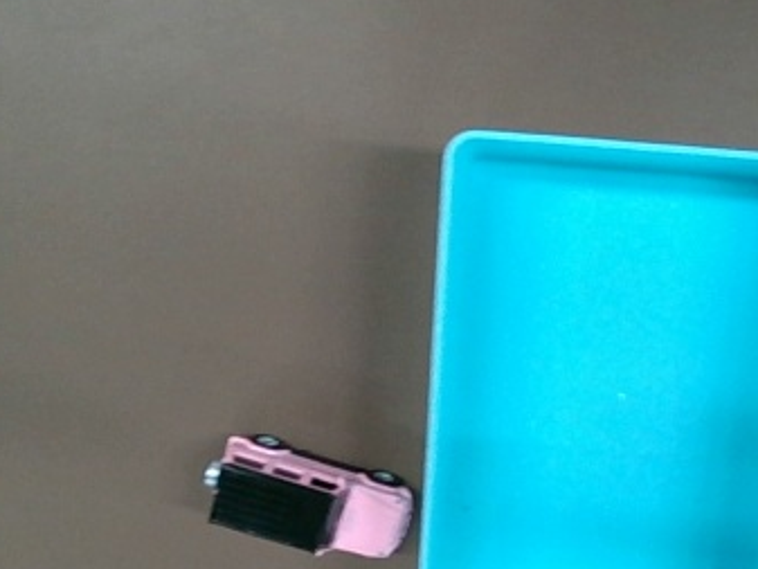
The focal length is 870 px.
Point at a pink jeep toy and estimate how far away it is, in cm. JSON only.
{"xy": [289, 495], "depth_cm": 54.0}
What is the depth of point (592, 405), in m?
0.569
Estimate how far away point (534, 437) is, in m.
0.573
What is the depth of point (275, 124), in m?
0.533
